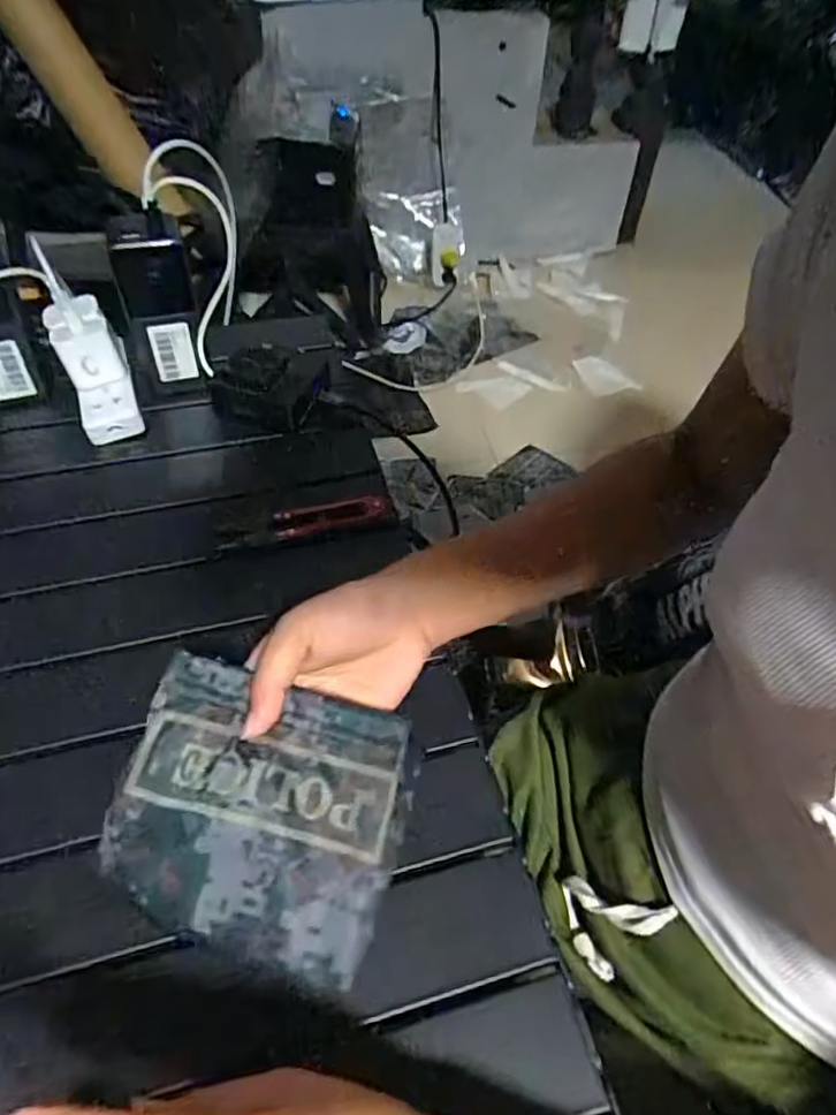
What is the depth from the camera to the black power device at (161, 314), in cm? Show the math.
Edge pixels: (138, 213), (182, 394)
Actual span across the line of sight ≈ 14.6 cm
Apparent span = √((182 − 138)² + (394 − 213)²) = 186 px
Focal length ≈ 690 px
Depth = focal length × actual span ÷ apparent span = 690 × 14.6 ÷ 186 = 54.2 cm
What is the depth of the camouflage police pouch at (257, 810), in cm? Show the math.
Edge pixels: (303, 689), (222, 952)
Actual span across the line of sight ≈ 12.6 cm
Apparent span = √((303 − 222)² + (952 − 689)²) = 275 px
Depth = focal length × actual span ÷ apparent span = 690 × 12.6 ÷ 275 = 31.6 cm
